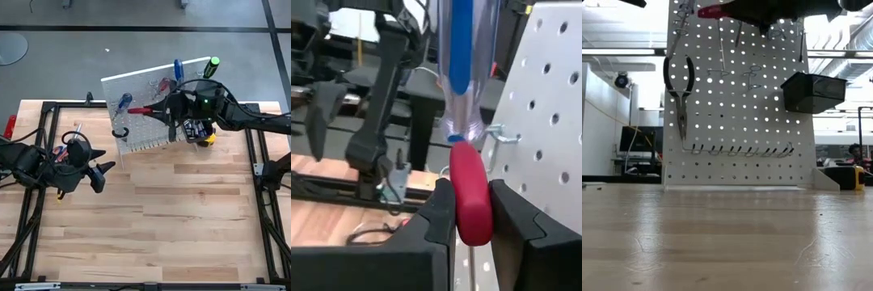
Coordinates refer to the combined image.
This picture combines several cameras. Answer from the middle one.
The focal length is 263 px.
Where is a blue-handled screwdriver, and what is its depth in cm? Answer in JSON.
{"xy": [459, 56], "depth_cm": 12.7}
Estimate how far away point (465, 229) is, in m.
0.088
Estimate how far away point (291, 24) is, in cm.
22.1
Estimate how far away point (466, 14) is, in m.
0.115
